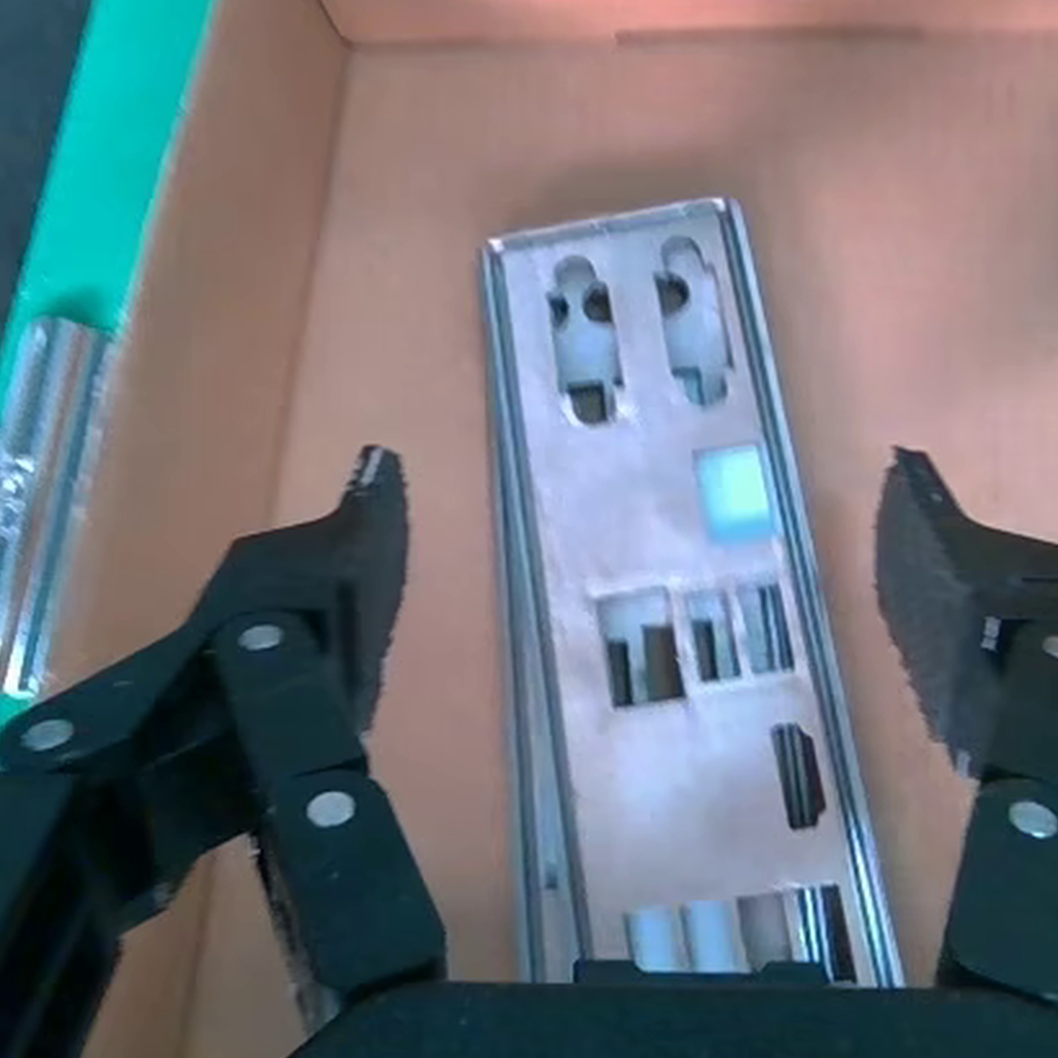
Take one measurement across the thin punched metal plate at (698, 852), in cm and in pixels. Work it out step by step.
Physical size ≈ 6.2 cm
Opposite edges: (510, 642), (815, 588)
Size in the image = sqrt((815 - 510)^2 + (642 - 588)^2) = 310 px
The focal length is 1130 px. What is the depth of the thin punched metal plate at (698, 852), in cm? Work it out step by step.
Distance from the camera = focal length * physical size / size in the image = 1130 * 6.2 / 310 = 22.6 cm
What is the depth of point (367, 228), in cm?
27.4
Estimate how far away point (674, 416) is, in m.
0.235
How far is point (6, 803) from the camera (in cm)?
9.6
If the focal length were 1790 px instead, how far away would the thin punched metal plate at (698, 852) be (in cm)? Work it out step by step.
Distance from the camera = focal length * physical size / size in the image = 1790 * 6.2 / 310 = 35.8 cm
